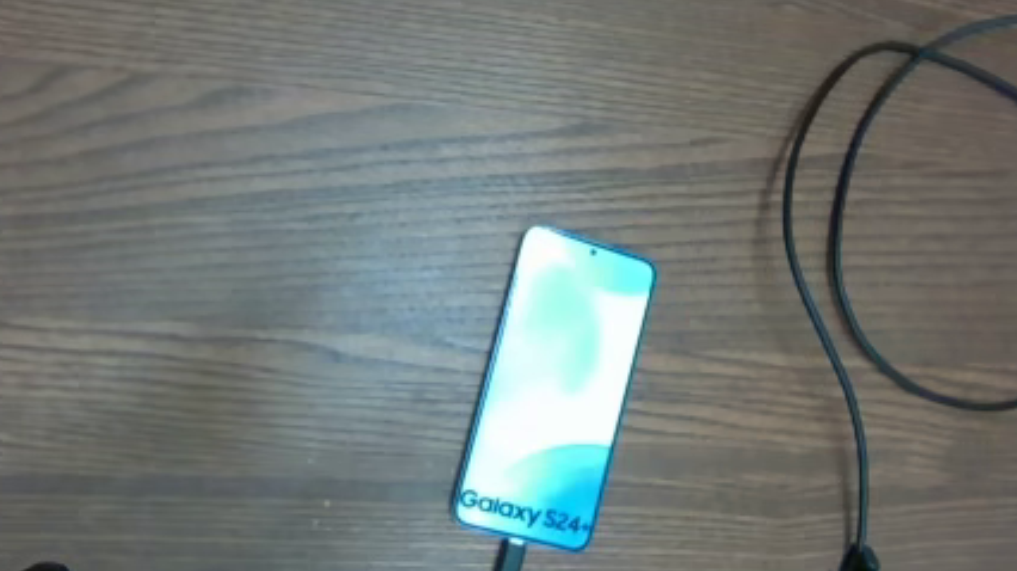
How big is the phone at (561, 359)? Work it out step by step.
True span ≈ 15.8 cm
Edges: (516, 541), (591, 245)
Span in pixels = √((591 - 516)² + (541 - 245)²) = 305 px
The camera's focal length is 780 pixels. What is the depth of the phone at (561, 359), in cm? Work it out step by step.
Distance = focal length × true span / span in pixels = 780 × 15.8 / 305 = 40.4 cm
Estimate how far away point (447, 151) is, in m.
0.402
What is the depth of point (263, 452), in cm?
37.9
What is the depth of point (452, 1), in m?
0.405
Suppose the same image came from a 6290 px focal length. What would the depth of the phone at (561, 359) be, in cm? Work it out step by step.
Distance = focal length × true span / span in pixels = 6290 × 15.8 / 305 = 325.8 cm
